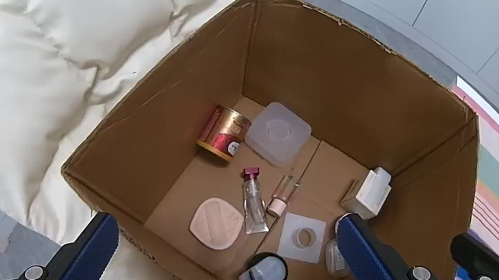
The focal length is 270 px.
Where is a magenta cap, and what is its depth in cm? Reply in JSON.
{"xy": [251, 173], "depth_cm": 38.5}
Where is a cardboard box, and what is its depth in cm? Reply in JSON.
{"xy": [317, 54], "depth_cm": 30.9}
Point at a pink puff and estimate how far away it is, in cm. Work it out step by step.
Pixel: (216, 223)
Edges: (196, 209), (236, 238)
Size in pixels = sqrt((236 - 196)^2 + (238 - 209)^2) = 49 px
Real size ≈ 6.8 cm
Distance from the camera = focal length * real size / size in pixels = 270 * 6.8 / 49 = 37.5 cm
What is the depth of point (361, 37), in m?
0.254
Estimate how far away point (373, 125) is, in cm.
33.6
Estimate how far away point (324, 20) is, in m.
0.266
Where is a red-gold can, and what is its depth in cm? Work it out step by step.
Pixel: (224, 133)
Edges: (212, 154), (236, 111)
Size in pixels = sqrt((236 - 212)^2 + (154 - 111)^2) = 49 px
Real size ≈ 6.7 cm
Distance from the camera = focal length * real size / size in pixels = 270 * 6.7 / 49 = 36.9 cm
